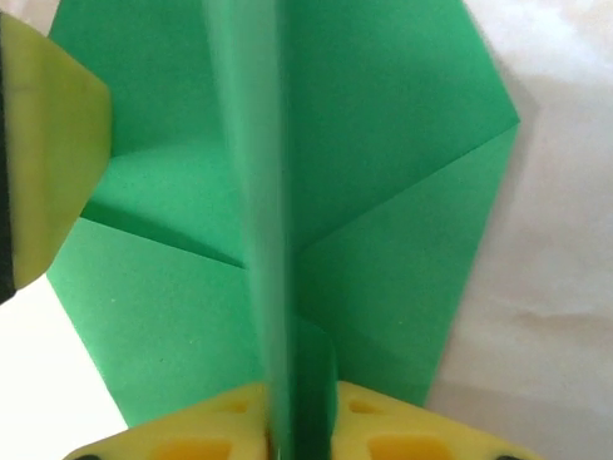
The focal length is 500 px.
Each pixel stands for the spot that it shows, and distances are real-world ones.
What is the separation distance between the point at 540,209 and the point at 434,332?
0.028m

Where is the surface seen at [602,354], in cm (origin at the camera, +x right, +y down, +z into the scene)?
(4.8, 2.0, 8.0)

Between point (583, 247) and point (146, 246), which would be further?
point (146, 246)

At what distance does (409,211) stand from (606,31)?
4.2 centimetres

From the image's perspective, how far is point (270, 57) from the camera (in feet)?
0.319

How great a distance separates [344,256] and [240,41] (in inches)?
1.90

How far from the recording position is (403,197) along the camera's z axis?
9.0 cm

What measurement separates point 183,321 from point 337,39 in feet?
0.221

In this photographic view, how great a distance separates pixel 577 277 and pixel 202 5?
0.088 metres

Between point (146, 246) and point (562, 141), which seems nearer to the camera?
point (562, 141)

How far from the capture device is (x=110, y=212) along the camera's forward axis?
0.110 m

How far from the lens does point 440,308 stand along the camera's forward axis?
89 millimetres

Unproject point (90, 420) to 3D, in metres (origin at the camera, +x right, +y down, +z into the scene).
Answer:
(-0.057, 0.050, 0.129)

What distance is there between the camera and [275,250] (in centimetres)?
10.0

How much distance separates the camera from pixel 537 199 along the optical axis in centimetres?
8.2

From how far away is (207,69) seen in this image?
0.336 ft

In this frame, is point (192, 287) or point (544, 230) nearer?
point (544, 230)

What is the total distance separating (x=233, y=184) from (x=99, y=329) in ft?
0.162

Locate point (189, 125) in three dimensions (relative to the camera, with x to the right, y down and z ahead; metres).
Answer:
(-0.025, -0.022, 0.104)

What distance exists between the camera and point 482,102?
0.275 feet

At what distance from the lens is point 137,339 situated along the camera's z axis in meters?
0.114
